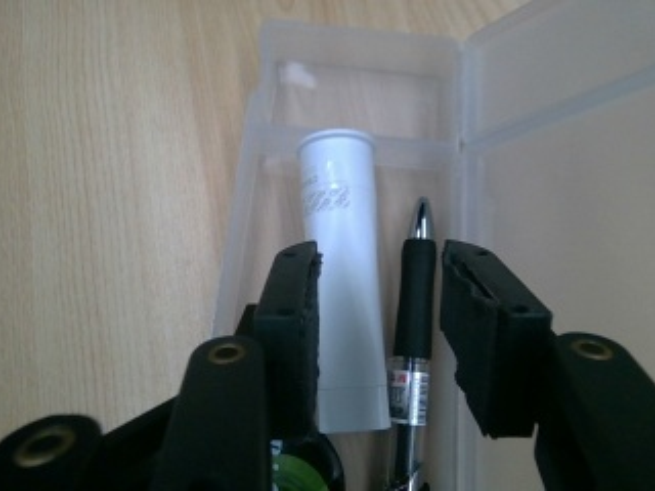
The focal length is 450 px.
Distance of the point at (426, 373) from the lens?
135 mm
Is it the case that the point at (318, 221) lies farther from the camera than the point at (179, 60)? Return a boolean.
False
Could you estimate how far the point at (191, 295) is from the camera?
149 mm
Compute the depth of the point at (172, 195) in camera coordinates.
158 mm
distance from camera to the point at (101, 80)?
170 mm
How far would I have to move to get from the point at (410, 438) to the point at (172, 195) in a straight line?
112 mm
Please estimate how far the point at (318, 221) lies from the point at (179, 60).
93 mm
